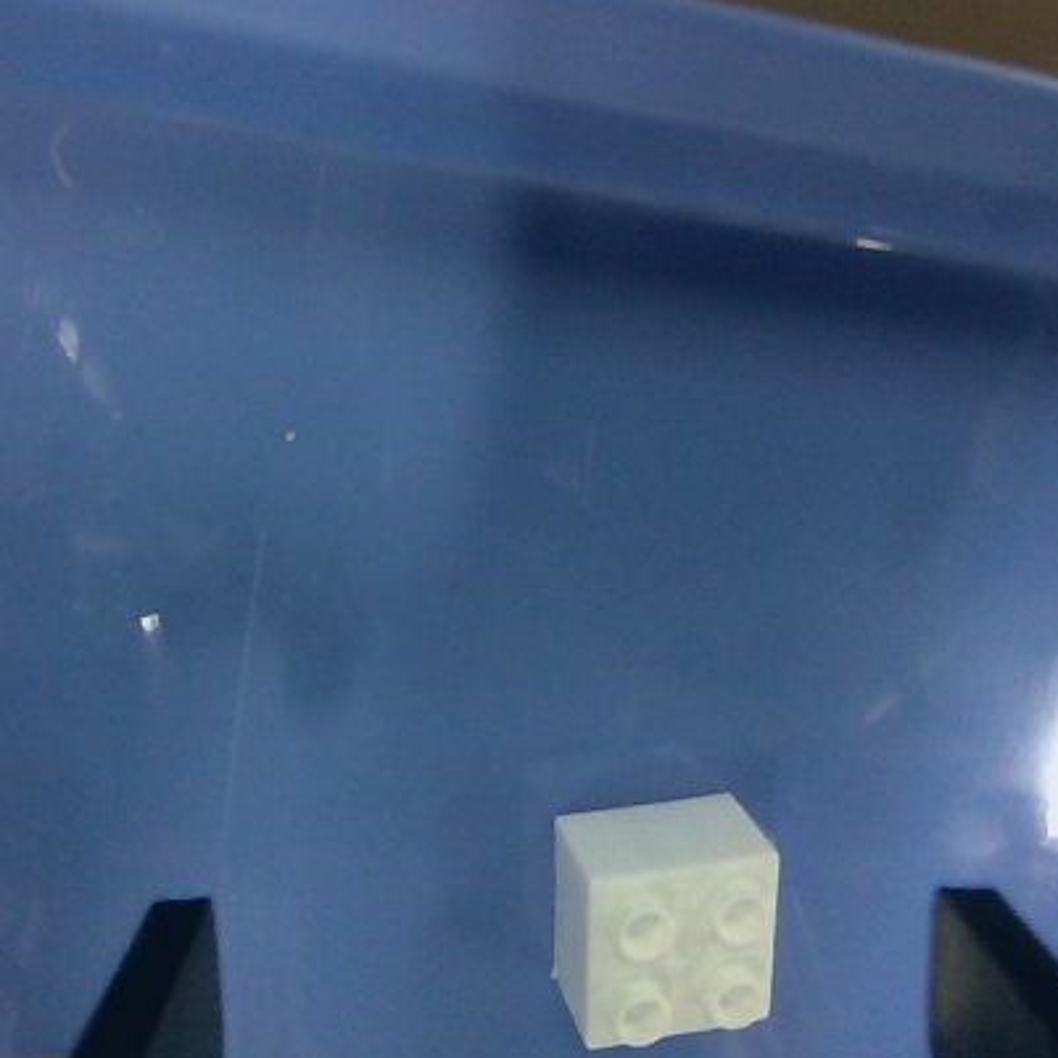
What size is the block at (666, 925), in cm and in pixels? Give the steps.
Real span: about 3.6 cm
Opposite edges: (666, 803), (666, 1035)
Span in pixels = 1035 - 803 = 232 px
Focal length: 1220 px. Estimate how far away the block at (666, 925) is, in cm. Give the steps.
Distance from the camera = focal length * real span / span in pixels = 1220 * 3.6 / 232 = 18.9 cm
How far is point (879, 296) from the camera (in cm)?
19.3
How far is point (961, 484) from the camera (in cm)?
20.7
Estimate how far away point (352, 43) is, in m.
0.139
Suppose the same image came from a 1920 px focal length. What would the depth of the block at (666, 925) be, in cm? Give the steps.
Distance from the camera = focal length * real span / span in pixels = 1920 * 3.6 / 232 = 29.8 cm
